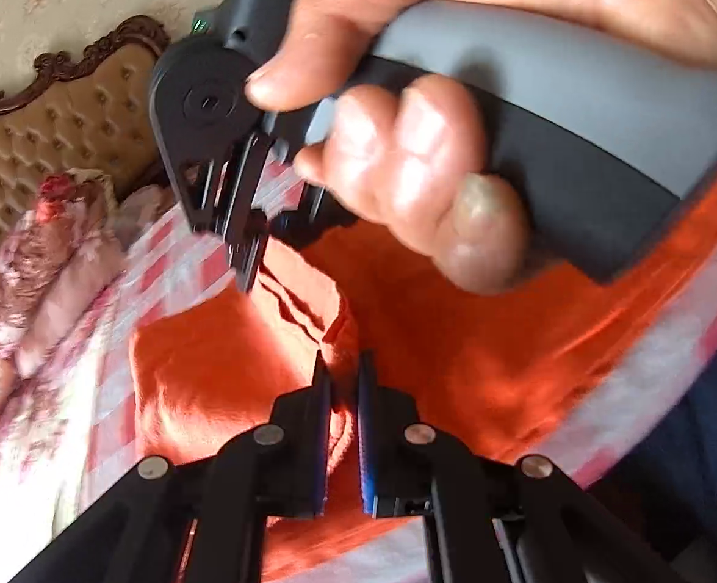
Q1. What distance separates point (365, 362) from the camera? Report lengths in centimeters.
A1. 11.2 centimeters

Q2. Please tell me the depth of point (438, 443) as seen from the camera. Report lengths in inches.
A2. 3.1 inches

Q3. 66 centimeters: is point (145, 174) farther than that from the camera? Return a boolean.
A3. True

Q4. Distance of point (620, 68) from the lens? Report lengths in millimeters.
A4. 36 millimeters

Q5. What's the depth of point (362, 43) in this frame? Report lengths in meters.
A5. 0.075 meters

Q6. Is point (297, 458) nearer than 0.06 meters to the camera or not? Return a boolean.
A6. False

